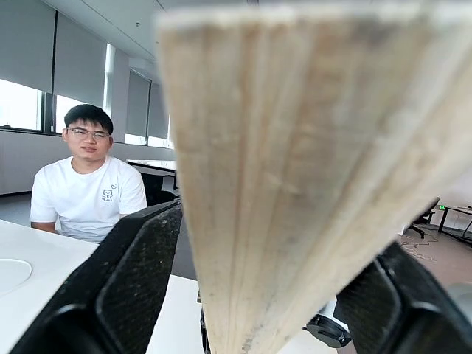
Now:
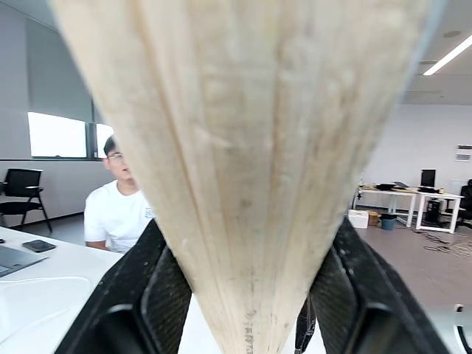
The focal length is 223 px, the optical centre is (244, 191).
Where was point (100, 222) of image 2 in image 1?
[50, 202]
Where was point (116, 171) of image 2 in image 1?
[74, 147]
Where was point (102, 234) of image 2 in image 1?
[51, 215]
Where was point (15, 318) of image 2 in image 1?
out of view
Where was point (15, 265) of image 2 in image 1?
out of view
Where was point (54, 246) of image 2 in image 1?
out of view
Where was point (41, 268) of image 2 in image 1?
out of view
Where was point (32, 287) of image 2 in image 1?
out of view
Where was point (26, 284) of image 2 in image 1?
out of view
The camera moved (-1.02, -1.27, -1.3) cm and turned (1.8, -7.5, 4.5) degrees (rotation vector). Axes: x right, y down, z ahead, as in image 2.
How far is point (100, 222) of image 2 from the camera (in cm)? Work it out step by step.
Same point in image 1: (50, 202)
Lens distortion: small
Corrected for the turn = (50, 202) rotated by (-1.8, 7.5, -4.5) degrees = (97, 220)
Disparity in x = 97 - 100 = -3 px, too small to triangulate
Depth ~ 114.7 cm
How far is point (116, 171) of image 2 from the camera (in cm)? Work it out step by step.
Same point in image 1: (74, 147)
Lens distortion: small
Corrected for the turn = (74, 147) rotated by (-1.8, 7.5, -4.5) degrees = (114, 169)
Disparity in x = 114 - 116 = -2 px, too small to triangulate
Depth ~ 107.2 cm
